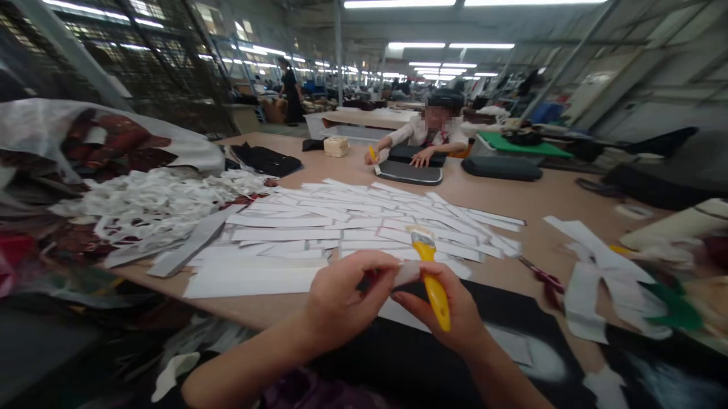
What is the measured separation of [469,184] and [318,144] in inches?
36.90

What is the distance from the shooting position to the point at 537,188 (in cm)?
77.8

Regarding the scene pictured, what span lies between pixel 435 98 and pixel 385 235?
3.214ft

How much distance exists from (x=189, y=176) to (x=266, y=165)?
32.1 cm

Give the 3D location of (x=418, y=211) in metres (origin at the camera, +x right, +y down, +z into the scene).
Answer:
(0.176, 0.018, 0.593)

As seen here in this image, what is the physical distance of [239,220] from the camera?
18.99 inches

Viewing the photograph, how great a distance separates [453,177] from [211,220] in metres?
0.950

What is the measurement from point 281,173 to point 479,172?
0.944 metres

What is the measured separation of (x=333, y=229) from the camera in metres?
0.504

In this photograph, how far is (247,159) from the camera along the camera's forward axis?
776mm

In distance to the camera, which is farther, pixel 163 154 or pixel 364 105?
pixel 364 105

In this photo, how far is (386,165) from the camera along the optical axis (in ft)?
3.071

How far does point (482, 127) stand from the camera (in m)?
2.006

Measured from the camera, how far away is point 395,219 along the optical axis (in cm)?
54.5

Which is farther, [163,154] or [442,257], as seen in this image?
[163,154]

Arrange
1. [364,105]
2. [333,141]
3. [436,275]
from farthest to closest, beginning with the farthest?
1. [364,105]
2. [333,141]
3. [436,275]

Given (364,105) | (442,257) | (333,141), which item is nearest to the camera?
(442,257)

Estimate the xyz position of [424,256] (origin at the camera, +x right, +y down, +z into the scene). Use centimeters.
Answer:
(7.3, 8.2, 22.2)

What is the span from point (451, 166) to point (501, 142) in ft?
3.305

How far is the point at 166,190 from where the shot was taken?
44.8cm

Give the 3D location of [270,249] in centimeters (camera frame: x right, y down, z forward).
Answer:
(-23.8, 14.2, 44.7)

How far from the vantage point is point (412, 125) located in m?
1.050
